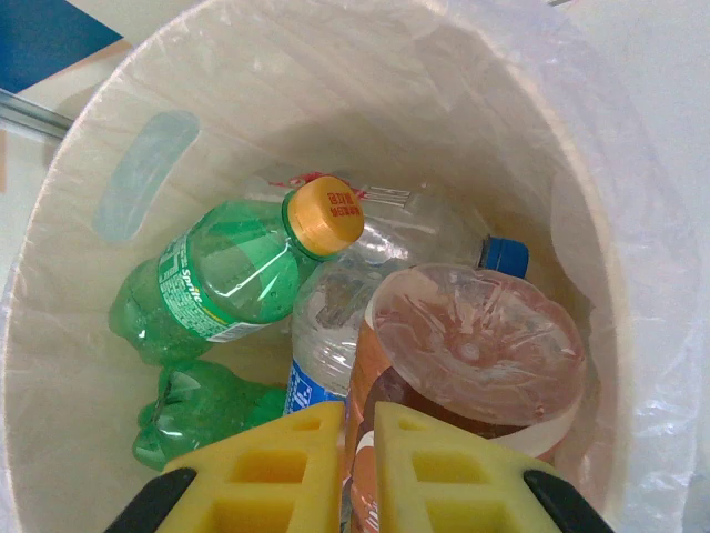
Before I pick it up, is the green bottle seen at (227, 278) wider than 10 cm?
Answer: no
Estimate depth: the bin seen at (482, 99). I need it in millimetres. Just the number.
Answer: 140
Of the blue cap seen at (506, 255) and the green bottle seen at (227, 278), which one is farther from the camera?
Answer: blue cap
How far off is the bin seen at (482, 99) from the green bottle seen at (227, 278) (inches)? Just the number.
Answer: 4.7
